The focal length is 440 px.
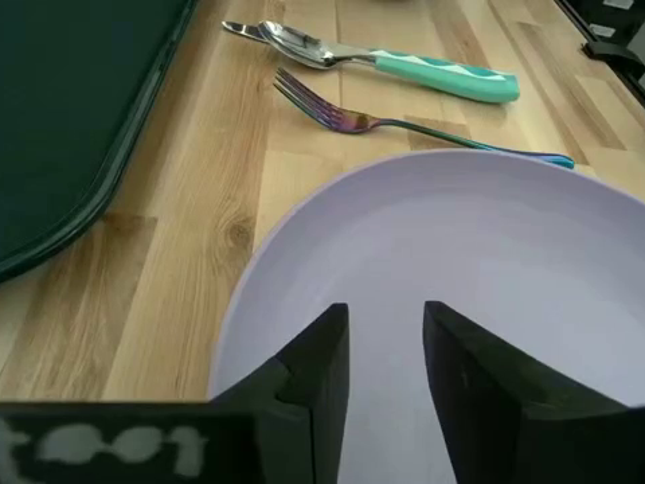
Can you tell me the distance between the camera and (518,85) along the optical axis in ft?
1.054

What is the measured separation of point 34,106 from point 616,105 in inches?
16.90

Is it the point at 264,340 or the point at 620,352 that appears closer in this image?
the point at 264,340

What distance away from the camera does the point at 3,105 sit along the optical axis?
0.233 meters

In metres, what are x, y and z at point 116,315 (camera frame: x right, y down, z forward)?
(-0.079, 0.028, 0.171)

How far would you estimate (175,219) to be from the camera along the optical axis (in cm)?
20.6

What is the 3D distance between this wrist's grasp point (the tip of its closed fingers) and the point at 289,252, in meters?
0.071

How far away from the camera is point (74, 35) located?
28.6 cm

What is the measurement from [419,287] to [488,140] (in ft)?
0.480

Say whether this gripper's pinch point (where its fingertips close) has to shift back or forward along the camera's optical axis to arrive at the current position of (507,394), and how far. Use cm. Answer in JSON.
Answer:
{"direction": "back", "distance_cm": 4.7}

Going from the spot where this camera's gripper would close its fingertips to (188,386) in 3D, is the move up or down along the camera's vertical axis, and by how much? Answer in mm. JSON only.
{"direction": "down", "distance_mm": 31}

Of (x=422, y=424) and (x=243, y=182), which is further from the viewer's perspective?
(x=243, y=182)

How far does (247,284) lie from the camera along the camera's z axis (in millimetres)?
148

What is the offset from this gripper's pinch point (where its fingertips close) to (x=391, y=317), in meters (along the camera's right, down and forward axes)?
(0.013, 0.013, 0.079)

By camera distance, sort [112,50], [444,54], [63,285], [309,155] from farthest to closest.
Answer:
1. [444,54]
2. [112,50]
3. [309,155]
4. [63,285]

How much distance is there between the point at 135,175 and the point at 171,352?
0.098 meters

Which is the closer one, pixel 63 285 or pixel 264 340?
pixel 264 340

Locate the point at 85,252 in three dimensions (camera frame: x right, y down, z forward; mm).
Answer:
(-98, 4, 187)

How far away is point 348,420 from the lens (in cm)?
15.5

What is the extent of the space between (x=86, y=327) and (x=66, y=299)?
0.051 feet

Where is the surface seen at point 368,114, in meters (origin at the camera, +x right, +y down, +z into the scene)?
(0.031, -0.084, 0.286)

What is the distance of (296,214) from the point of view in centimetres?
17.2

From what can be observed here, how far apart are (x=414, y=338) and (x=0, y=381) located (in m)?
0.149

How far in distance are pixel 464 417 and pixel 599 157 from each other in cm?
30.1

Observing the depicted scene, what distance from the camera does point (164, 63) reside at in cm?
24.8

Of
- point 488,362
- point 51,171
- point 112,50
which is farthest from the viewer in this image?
point 112,50

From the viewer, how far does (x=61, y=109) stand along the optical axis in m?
0.238
